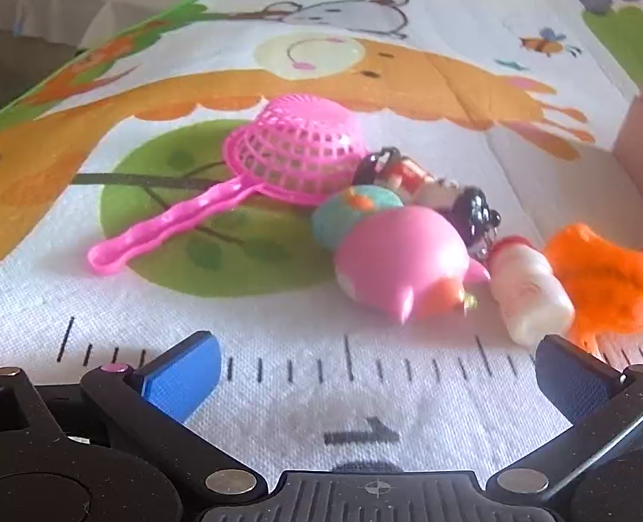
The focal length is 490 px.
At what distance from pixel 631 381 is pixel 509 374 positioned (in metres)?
0.086

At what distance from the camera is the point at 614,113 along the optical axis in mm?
418

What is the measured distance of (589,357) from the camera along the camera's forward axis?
0.105 meters

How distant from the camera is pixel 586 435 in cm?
7.1

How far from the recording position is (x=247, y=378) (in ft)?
0.522

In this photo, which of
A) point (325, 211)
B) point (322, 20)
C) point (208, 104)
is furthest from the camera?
point (322, 20)

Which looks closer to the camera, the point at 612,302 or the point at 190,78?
the point at 612,302

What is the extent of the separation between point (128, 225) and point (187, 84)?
0.159m

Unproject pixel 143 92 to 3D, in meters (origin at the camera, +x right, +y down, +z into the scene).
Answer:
(-0.127, -0.115, 0.319)

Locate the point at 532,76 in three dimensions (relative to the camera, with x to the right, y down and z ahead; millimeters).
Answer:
(225, -197, 471)

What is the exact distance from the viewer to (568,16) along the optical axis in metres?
0.561

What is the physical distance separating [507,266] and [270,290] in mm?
91

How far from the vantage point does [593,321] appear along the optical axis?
18.0cm

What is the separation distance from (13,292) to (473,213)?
19.5cm

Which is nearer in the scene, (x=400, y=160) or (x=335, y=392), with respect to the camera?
(x=335, y=392)

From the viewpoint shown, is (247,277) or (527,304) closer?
(527,304)

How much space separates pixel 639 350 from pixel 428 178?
125mm

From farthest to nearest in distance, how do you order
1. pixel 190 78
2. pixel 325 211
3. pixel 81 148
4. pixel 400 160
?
pixel 190 78, pixel 81 148, pixel 400 160, pixel 325 211

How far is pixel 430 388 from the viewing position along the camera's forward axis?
0.163 meters

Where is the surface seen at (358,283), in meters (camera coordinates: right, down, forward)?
(0.012, 0.008, 0.169)

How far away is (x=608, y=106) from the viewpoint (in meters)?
0.434

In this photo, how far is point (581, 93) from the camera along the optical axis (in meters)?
0.450

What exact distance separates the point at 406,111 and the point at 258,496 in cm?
30.4
